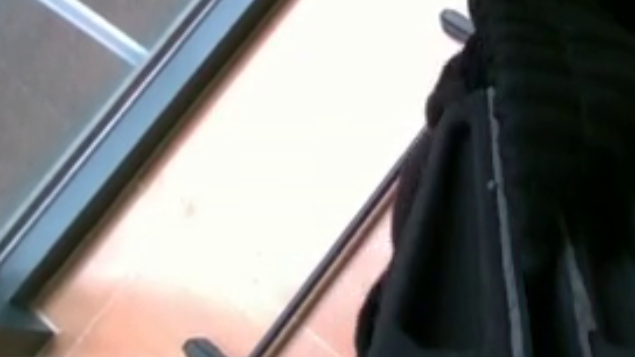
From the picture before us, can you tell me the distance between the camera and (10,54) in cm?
127.6

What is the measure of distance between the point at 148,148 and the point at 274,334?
1.396ft

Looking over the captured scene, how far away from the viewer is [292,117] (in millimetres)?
1449

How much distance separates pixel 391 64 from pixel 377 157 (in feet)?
0.59

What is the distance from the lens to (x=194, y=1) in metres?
1.47

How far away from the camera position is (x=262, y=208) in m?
1.43

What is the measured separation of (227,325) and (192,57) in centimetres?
49.1

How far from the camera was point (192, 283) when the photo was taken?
1435 mm

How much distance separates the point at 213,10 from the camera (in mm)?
1472

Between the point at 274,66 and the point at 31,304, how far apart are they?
619 mm

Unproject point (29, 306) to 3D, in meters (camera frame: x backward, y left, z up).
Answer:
(-1.511, 0.514, -0.231)

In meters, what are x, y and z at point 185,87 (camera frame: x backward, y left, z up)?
(-1.465, 0.236, 0.170)

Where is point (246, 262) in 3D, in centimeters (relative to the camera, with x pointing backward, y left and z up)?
(-141.3, 12.2, -14.8)

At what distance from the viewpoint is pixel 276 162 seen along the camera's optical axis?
4.720 ft

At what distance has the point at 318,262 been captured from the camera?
4.495ft

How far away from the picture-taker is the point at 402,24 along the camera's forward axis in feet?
4.68

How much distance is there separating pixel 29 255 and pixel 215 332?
36.2 cm

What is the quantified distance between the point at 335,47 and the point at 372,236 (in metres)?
0.37
